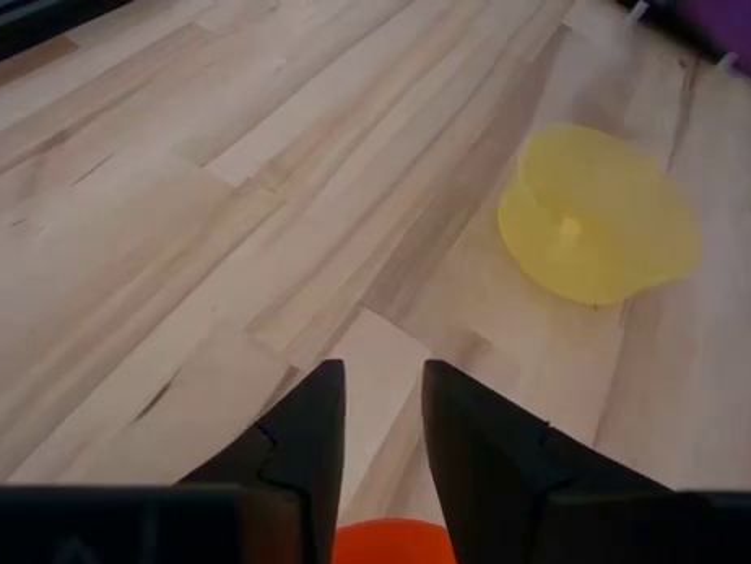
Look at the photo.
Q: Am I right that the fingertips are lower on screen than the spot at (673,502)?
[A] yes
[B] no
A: B
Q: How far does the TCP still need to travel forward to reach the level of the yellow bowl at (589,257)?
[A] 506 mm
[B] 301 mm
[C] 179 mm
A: C
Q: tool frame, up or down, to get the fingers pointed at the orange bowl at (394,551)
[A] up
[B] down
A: B
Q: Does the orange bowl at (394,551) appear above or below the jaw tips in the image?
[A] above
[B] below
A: B
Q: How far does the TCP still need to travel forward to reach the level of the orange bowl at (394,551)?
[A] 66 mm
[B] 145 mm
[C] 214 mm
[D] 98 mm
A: A
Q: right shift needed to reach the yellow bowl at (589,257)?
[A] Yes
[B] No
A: A
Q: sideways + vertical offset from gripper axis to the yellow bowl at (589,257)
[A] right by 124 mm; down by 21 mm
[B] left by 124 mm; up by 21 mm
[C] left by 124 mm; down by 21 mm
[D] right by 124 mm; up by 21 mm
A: A
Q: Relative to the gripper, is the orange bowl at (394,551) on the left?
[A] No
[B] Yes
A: A
